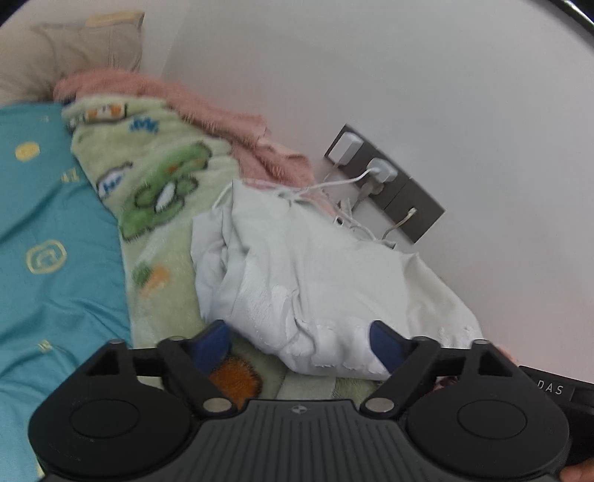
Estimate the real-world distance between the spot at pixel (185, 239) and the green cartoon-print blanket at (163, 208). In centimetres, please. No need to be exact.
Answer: 10 centimetres or so.
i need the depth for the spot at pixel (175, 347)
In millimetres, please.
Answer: It's about 88 millimetres away.
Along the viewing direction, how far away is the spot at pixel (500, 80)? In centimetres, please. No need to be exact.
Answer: 30 centimetres, roughly.
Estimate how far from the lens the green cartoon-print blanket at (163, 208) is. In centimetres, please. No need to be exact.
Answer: It's roughly 36 centimetres from the lens.
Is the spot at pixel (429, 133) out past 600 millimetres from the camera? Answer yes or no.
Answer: no
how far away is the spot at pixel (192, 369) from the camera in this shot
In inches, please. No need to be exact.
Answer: Approximately 3 inches.
